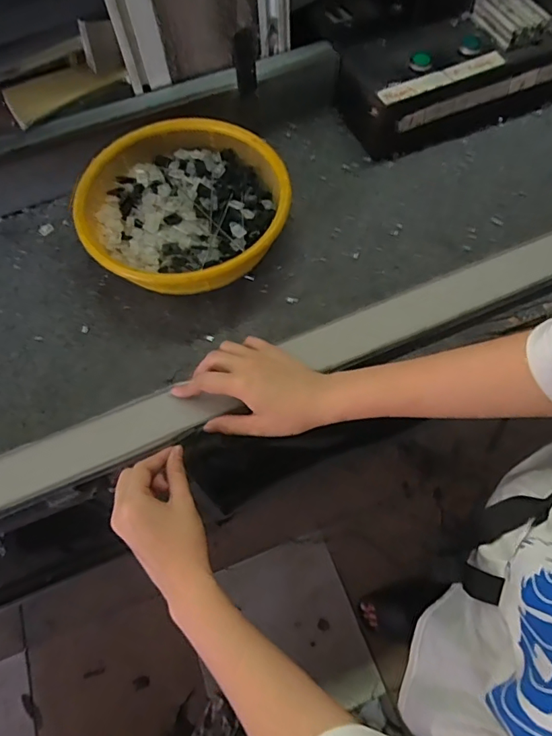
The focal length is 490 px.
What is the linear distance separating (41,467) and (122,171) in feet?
1.174

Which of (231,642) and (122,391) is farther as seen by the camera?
(122,391)

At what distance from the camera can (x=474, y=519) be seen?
1.267 metres

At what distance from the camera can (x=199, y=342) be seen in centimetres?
54.1

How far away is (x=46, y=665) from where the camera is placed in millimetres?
1181

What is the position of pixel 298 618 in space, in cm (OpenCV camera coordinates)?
(5.8, 64.1, 125.4)

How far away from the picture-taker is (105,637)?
1.180 meters

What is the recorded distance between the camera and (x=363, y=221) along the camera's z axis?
609 millimetres

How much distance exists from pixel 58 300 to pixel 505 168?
58.0 cm

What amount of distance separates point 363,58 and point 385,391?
1.492 feet

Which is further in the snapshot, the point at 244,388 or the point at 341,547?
the point at 341,547

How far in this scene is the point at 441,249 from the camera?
59.0 cm

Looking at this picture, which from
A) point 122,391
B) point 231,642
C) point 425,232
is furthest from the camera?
point 425,232

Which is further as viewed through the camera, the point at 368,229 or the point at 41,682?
the point at 41,682

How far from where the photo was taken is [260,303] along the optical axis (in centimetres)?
56.6

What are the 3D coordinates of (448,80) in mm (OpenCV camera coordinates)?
(212, -353, 602)

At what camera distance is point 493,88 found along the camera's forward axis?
0.620 metres

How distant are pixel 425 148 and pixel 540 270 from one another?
0.234 m

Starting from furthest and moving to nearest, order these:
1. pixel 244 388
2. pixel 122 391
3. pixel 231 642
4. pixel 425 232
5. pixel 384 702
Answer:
pixel 384 702 > pixel 425 232 > pixel 122 391 > pixel 244 388 > pixel 231 642

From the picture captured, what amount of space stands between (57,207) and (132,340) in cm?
22.6

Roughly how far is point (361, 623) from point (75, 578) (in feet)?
2.322

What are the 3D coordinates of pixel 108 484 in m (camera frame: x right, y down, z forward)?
(-0.166, 0.116, 0.485)

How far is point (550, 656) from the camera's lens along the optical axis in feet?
0.709
